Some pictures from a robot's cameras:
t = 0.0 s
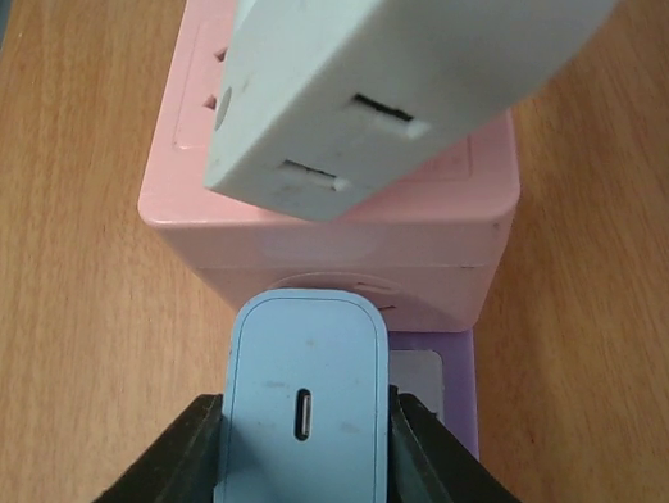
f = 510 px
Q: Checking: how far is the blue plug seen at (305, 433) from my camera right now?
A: Roughly 8.3 centimetres
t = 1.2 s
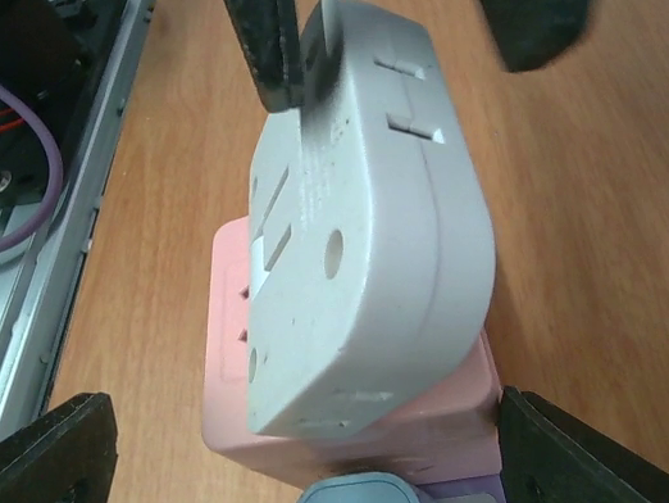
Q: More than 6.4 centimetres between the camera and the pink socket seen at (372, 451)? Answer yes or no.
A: Yes
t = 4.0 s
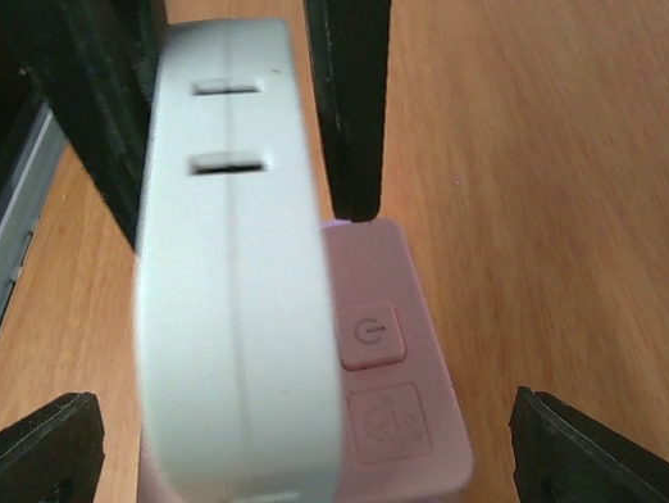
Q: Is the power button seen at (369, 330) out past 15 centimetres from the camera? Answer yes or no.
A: No
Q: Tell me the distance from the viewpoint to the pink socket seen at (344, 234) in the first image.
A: Roughly 7.8 centimetres
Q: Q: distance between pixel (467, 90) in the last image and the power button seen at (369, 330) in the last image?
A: Roughly 20.0 centimetres
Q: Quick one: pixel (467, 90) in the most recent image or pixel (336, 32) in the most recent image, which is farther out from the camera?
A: Pixel (467, 90) in the most recent image
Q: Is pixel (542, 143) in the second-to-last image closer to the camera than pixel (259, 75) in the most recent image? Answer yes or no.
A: No
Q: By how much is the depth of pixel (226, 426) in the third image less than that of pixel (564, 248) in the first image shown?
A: 11.9 centimetres
